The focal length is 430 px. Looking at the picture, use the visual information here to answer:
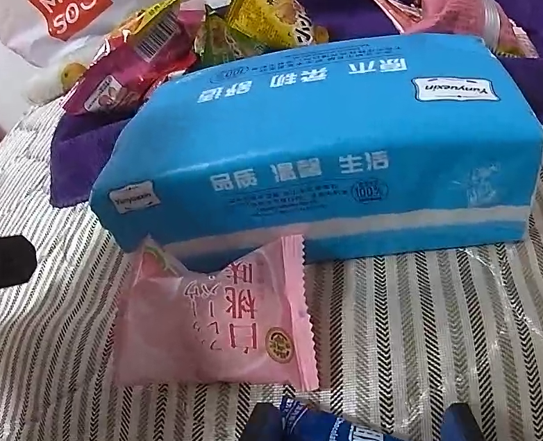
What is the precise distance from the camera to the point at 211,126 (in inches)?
5.81

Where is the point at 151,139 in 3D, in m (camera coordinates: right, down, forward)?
(-0.046, -0.031, 0.156)

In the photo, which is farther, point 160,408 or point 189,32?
point 189,32

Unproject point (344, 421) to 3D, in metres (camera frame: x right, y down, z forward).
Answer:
(0.019, 0.055, 0.108)

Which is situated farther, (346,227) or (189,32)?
(189,32)

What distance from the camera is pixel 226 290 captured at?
13.5 centimetres

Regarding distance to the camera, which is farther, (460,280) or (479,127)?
(460,280)

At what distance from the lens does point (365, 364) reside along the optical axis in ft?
0.426

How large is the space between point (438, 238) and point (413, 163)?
0.128 ft

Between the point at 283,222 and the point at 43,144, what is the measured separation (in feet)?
1.100

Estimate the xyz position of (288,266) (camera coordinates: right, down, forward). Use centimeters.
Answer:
(0.6, 1.5, 14.2)

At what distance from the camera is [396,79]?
13.7 cm

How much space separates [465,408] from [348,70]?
0.393 ft

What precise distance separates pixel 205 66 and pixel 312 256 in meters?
0.158

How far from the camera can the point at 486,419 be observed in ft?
0.341

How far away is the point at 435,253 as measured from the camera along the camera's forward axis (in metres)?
0.155

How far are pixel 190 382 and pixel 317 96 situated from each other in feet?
0.355

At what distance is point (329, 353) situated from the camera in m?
0.137

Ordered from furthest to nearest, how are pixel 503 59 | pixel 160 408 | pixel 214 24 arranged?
pixel 214 24 → pixel 503 59 → pixel 160 408

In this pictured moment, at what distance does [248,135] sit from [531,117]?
0.294 feet

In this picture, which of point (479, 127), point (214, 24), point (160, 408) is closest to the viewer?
point (479, 127)

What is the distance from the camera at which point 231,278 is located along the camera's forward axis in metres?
0.137

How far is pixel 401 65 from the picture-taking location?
144 mm
